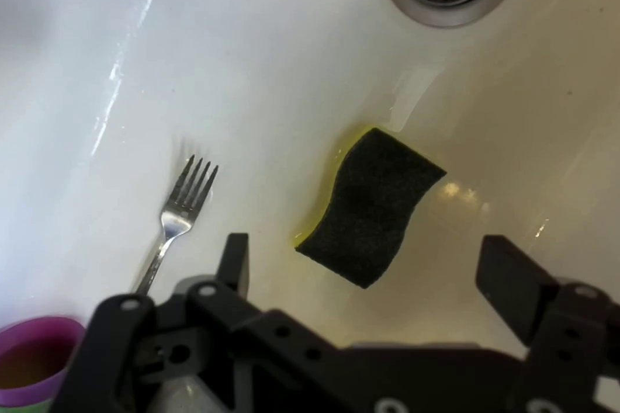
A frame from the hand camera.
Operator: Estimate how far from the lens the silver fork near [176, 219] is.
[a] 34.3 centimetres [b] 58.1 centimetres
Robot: [a] 34.3 centimetres
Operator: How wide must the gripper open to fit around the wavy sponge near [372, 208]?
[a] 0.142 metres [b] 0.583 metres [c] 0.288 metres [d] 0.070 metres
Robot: [d] 0.070 metres
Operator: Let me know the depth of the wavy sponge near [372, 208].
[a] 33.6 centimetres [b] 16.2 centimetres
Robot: [a] 33.6 centimetres
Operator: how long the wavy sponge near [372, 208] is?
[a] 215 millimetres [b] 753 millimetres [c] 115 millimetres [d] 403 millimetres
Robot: [c] 115 millimetres
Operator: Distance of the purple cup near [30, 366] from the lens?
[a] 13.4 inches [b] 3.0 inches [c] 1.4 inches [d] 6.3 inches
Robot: [a] 13.4 inches
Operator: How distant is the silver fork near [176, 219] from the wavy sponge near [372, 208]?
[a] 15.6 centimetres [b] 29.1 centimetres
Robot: [a] 15.6 centimetres
